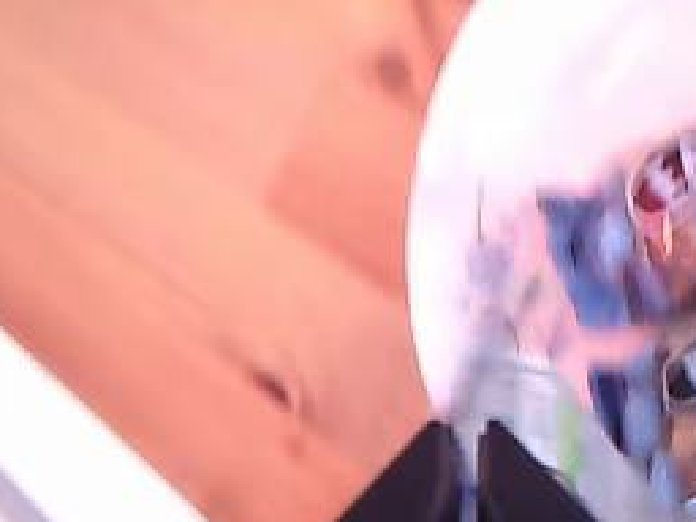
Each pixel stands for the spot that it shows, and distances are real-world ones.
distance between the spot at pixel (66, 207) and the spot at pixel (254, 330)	9 centimeters.
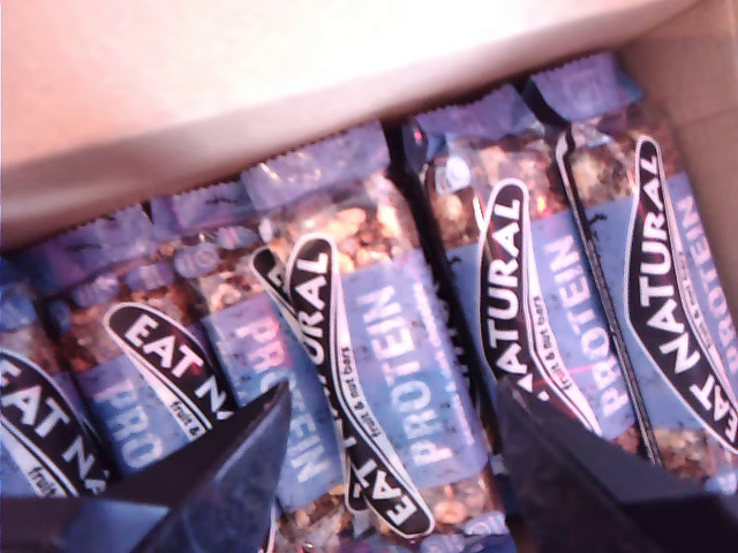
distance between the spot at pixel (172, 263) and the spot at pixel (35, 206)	5 centimeters.
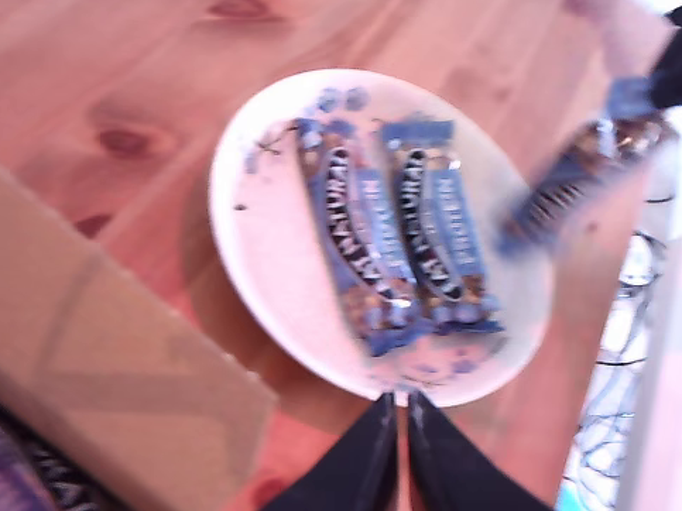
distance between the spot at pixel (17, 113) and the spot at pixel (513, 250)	27 centimeters.
